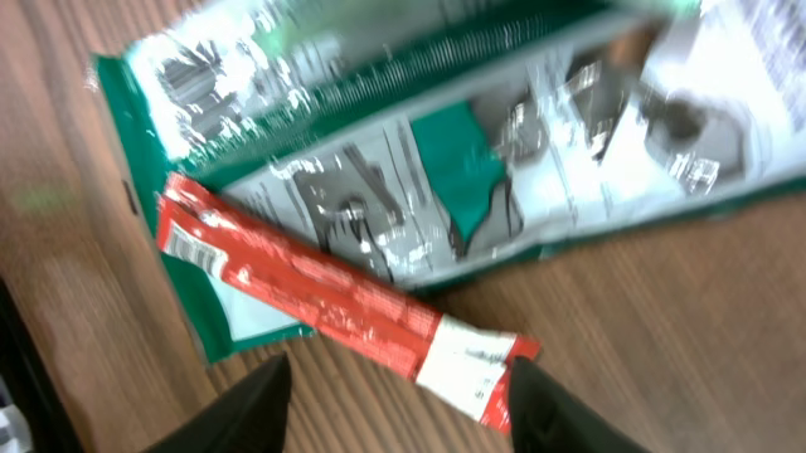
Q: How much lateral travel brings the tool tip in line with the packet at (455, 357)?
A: Right by 0.018 metres.
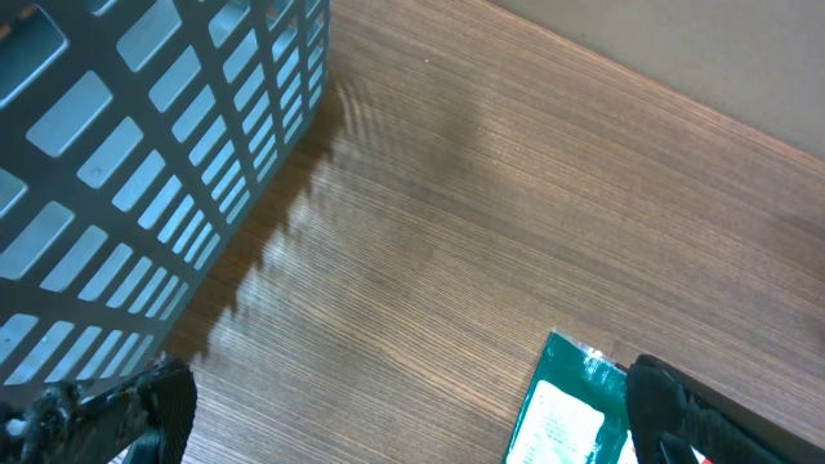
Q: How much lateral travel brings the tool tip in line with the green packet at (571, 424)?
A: Right by 0.115 metres.
